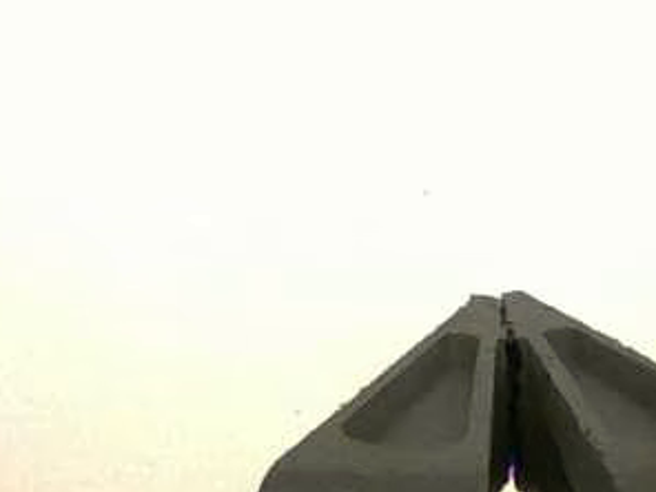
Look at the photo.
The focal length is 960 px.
Prompt: please estimate depth for the point at <258, 366>
Use a full sentence.
Response: The range from the camera to the point at <258, 366> is 46.6 cm.

Prompt: how far apart the point at <315, 282> and the point at <322, 3>
Reply in plain English.
Response: Straight-line distance, the point at <315, 282> to the point at <322, 3>: 19.4 cm.

Prompt: Range to the point at <315, 282>? Use a full sentence.
Response: From where the picture was taken, the point at <315, 282> is about 48.7 cm away.

Prompt: The point at <413, 264> or the point at <322, 3>, farther from camera? Use a full sentence.
Response: As for the point at <413, 264> and the point at <322, 3>, the farther away is the point at <322, 3>.

Prompt: Is the point at <599, 7> nearer than 30 cm to the camera or not?
Response: Nope

Prompt: Could you estimate how far the point at <236, 83> is from the camera? Use a full sentence.
Response: Relative to the camera, the point at <236, 83> sits at a depth of 55.5 cm.

Prompt: Distance of the point at <413, 264> relative to the point at <258, 366>? Use a full sentence.
Response: The vector from the point at <258, 366> to the point at <413, 264> has a length of 9.2 cm.

